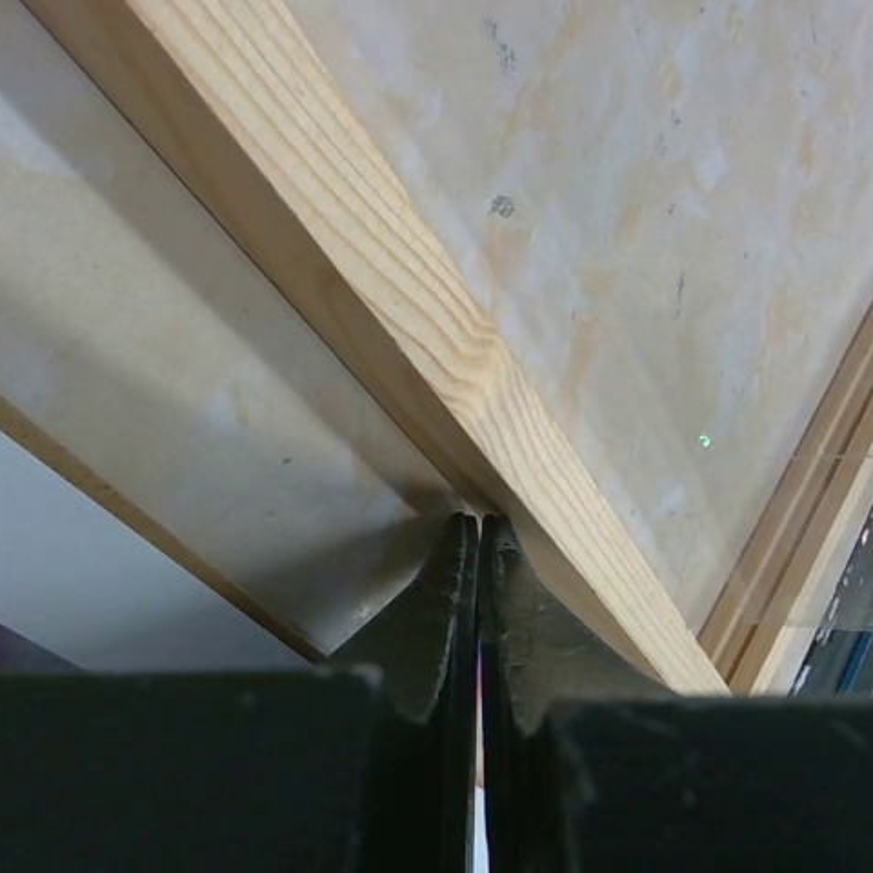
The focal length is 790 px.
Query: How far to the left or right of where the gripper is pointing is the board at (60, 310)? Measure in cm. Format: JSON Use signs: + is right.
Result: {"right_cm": -4.9}
